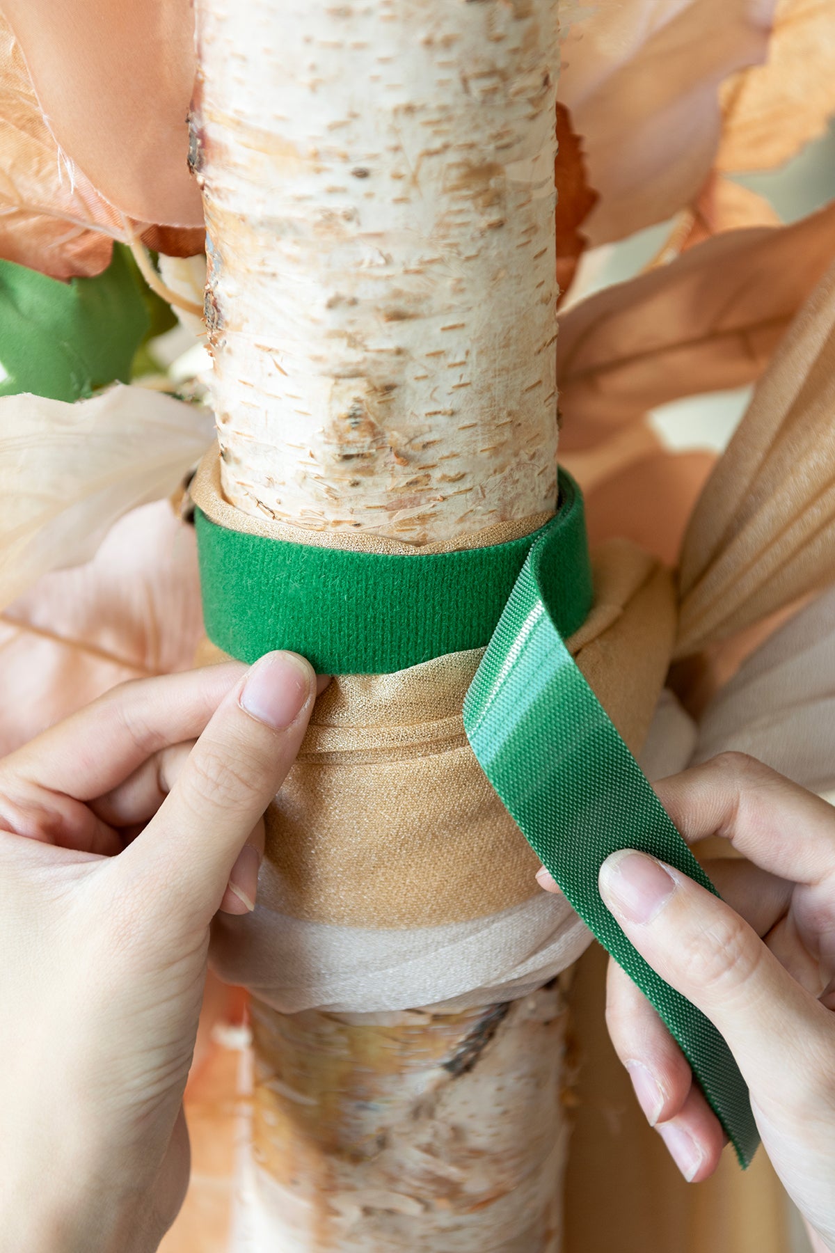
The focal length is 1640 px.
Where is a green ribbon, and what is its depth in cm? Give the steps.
Location: (501, 707)
Opposite edges: (200, 511), (756, 1143)
Span in the image = sqrt((756 - 200)^2 + (1143 - 511)^2) = 842 px
Real span: about 17.0 cm
Depth = focal length * real span / span in the image = 1640 * 17.0 / 842 = 33.1 cm
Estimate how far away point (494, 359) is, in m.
0.323
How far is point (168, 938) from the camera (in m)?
0.334
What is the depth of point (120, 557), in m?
0.430
